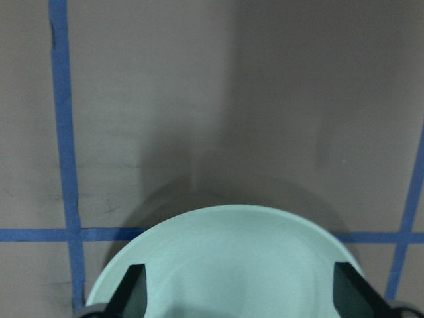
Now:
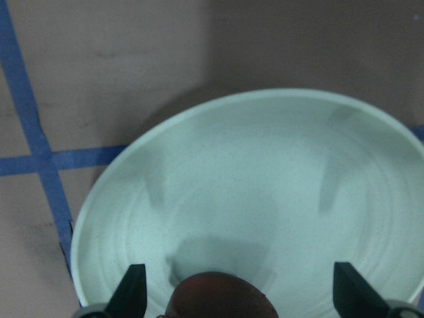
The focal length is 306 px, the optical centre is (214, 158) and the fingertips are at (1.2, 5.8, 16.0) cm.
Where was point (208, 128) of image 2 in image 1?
[197, 222]
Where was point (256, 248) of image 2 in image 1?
[227, 316]
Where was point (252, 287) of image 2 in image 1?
out of view
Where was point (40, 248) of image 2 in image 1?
[55, 301]
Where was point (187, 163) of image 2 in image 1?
[179, 245]
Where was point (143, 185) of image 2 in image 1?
[145, 259]
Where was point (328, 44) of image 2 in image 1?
[284, 172]
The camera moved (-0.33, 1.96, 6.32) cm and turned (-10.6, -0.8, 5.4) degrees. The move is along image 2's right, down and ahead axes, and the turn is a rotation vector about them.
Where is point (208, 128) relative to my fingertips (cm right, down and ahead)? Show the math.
Same point in image 1: (197, 222)
Lens distortion: small
Without the rotation = (197, 222) rotated by (10.6, 0.8, -5.4) degrees = (205, 166)
Shift in y = 166 - 128 = 38 px
Pixels from centre = 166 - 158 = 8 px
Depth = (focal length * move down - pixels from centre * move ahead) / shift = (306 * 1.96 - 8 * 6.32) / 38 = (599.76 - 50.56) / 38 = 549.2 / 38 = 14.5 cm
Right of the camera = (x - centre x) * depth / focal length = (208 - 214) * 14.5 / 306 = -0.3 cm
Down from the camera = (y - centre y) * depth / focal length = (128 - 158) * 14.5 / 306 = -1.4 cm
Offset = (right, down, depth) - fingertips = (-0.3, -1.4, 14.5) - (1.2, 5.8, 16.0) = (-1.5, -7.2, -1.5) cm
Would the fingertips close on that exact spot? no
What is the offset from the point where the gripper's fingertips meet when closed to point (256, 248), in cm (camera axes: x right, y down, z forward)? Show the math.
Same point in image 1: (227, 316)
Lens distortion: small
Without the rotation = (227, 316) rotated by (10.6, 0.8, -5.4) degrees = (241, 248)
Shift in x = 241 - 256 = -15 px
Pixels from centre = 241 - 214 = 27 px
Depth = (focal length * move right - pixels from centre * move ahead) / shift = (306 * (-0.33) - 27 * 6.32) / (-15) = (-100.98 - 170.64) / (-15) = -271.62 / (-15) = 18.1 cm
Right of the camera = (x - centre x) * depth / focal length = (256 - 214) * 18.1 / 306 = 2.5 cm
Down from the camera = (y - centre y) * depth / focal length = (248 - 158) * 18.1 / 306 = 5.3 cm
Offset = (right, down, depth) - fingertips = (2.5, 5.3, 18.1) - (1.2, 5.8, 16.0) = (1.3, -0.5, 2.1) cm
Would the fingertips close on that exact spot? no
